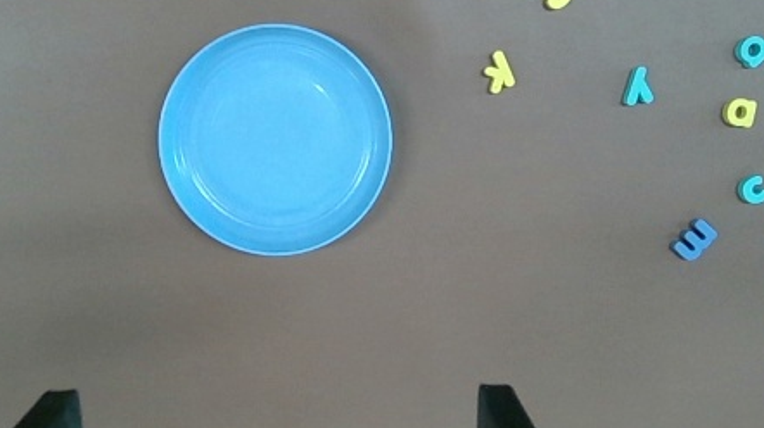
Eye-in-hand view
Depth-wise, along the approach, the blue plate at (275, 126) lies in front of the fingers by 0.428 m.
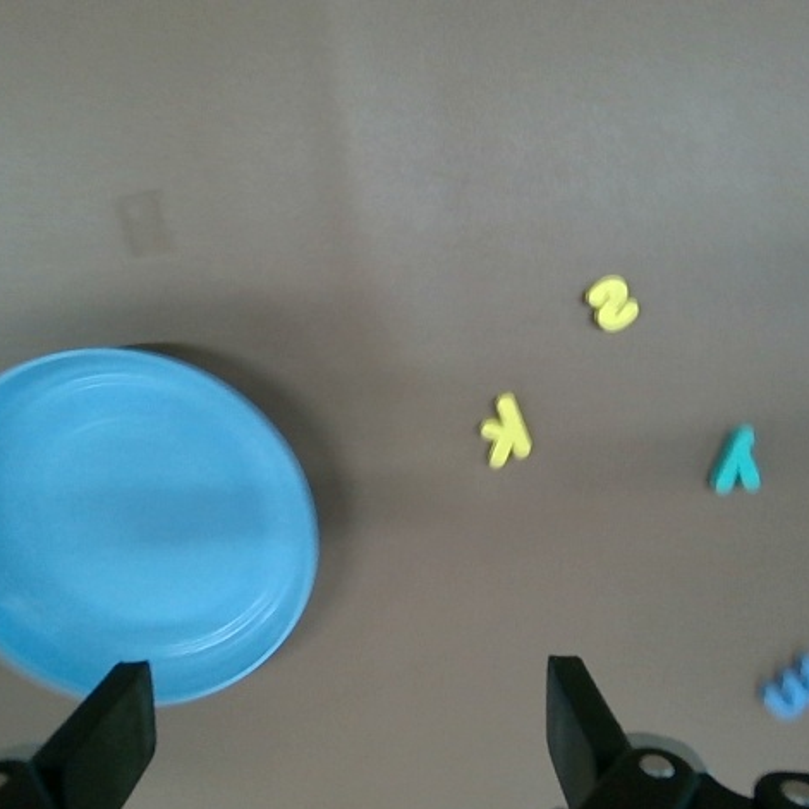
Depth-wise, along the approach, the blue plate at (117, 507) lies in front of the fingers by 0.192 m.
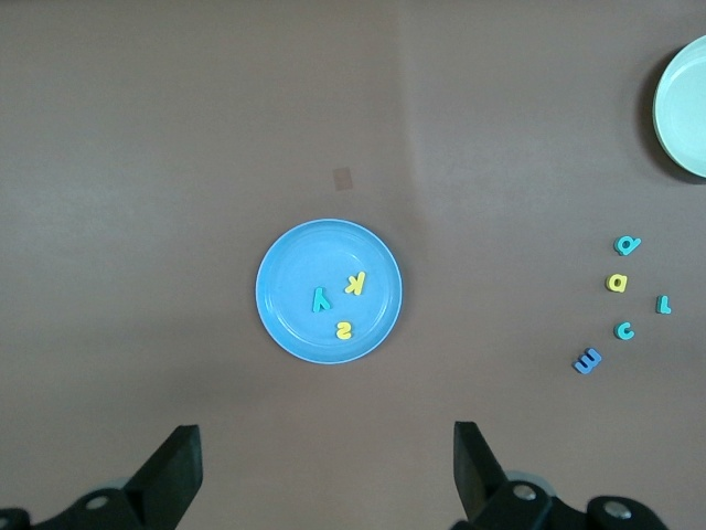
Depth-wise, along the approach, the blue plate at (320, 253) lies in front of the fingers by 0.436 m.
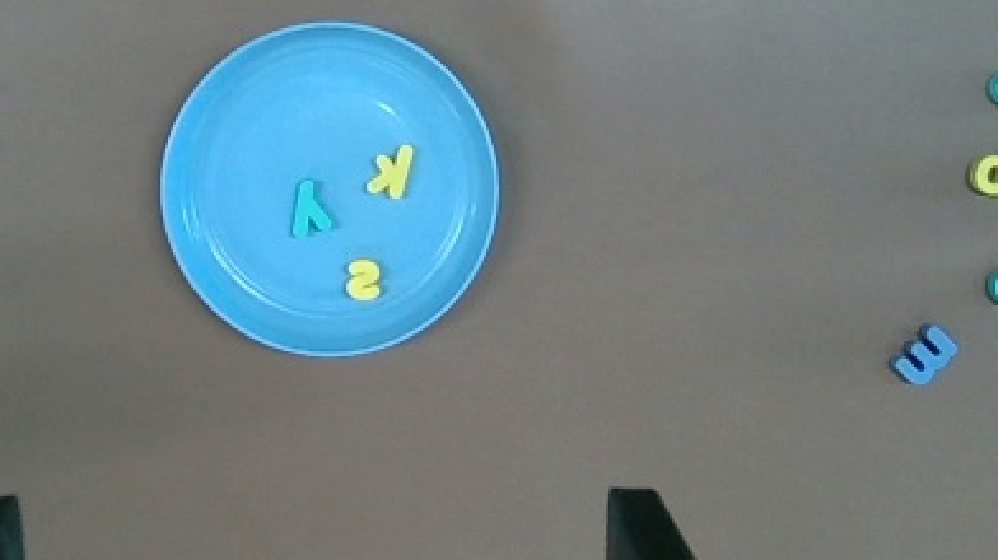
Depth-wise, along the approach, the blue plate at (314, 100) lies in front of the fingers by 0.436 m.
